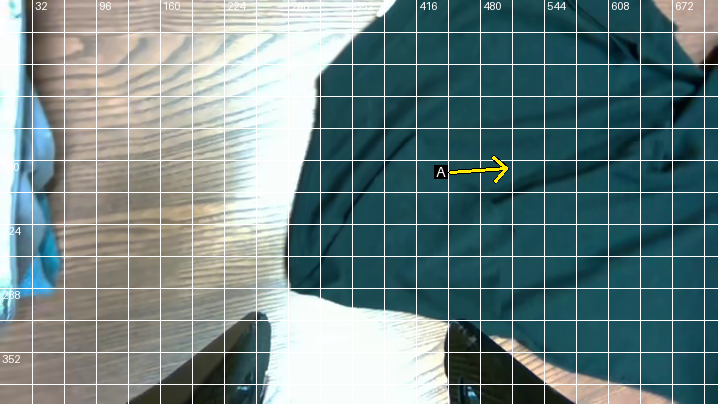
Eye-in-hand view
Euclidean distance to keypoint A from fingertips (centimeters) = 30.2
